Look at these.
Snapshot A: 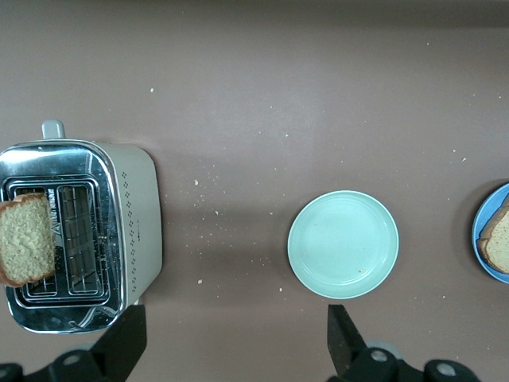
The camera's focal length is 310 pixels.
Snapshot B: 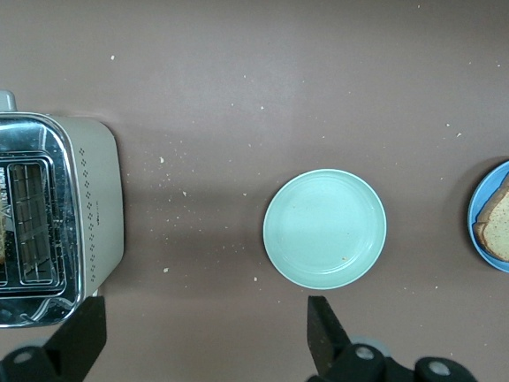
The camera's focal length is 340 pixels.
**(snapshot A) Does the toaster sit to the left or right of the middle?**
left

